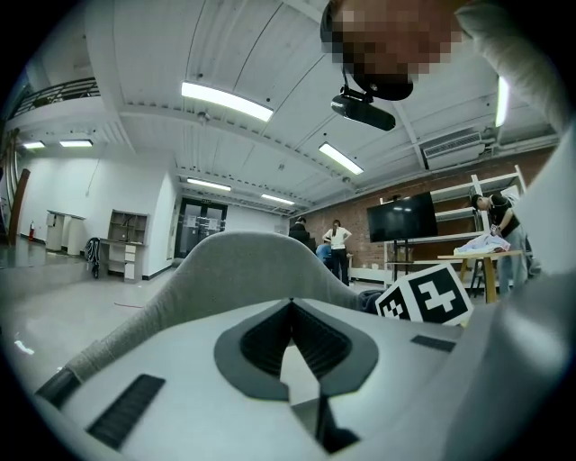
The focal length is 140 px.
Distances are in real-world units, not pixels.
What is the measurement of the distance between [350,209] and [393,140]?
2332 mm

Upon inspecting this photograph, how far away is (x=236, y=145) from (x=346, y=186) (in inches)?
119.05

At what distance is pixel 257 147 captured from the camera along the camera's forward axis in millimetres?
2544

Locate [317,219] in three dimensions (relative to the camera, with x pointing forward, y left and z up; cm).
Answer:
(517.0, -108.4, 47.8)

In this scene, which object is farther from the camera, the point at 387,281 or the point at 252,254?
the point at 387,281

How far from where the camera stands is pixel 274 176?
368.4cm

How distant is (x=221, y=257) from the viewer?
0.819ft

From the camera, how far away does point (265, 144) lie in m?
2.243

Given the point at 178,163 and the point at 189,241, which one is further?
the point at 189,241

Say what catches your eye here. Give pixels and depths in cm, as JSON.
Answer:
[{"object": "TV", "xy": [414, 217], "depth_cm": 182.9}]

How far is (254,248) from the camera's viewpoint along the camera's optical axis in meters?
0.296

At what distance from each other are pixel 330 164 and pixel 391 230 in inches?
79.82

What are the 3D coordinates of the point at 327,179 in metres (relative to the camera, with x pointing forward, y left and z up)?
(3.720, -1.099, 1.508)

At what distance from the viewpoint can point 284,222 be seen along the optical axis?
557.4cm

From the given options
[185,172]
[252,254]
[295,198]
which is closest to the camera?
[252,254]

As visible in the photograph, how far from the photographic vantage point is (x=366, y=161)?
2.730m

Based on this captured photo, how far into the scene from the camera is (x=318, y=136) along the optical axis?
7.223 feet

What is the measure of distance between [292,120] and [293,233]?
192.9cm
